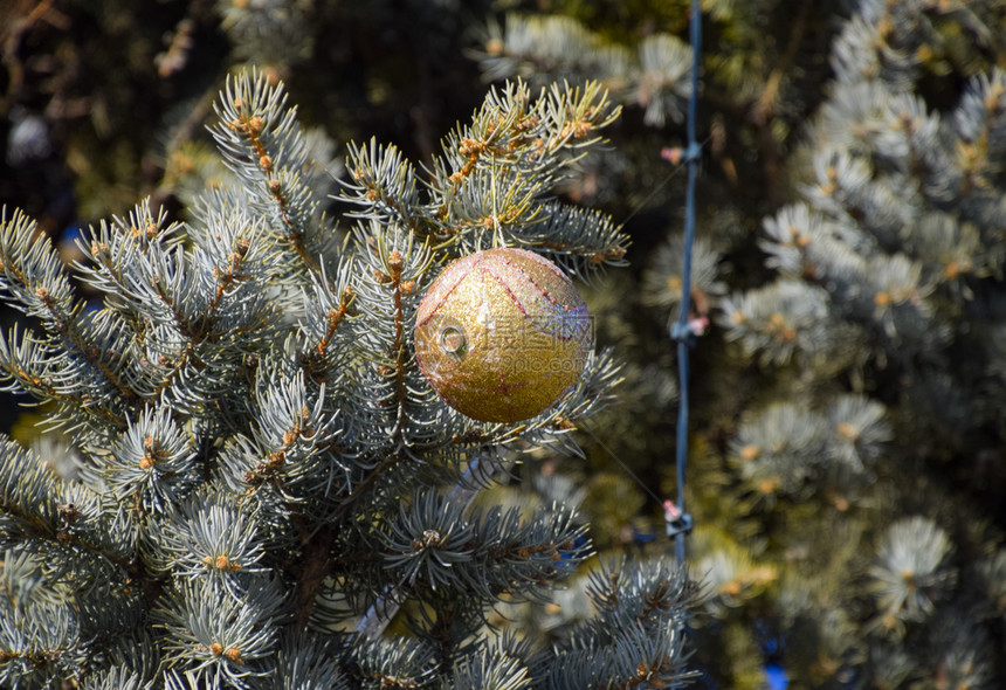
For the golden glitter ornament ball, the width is 8 cm.
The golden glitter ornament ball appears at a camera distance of 66 cm.
